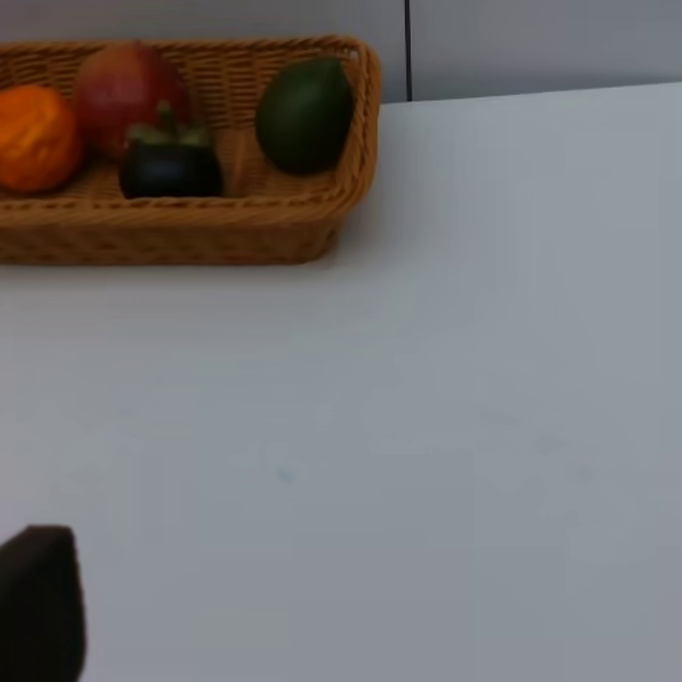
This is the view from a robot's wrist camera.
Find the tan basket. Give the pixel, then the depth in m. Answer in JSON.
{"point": [139, 231], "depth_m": 0.519}
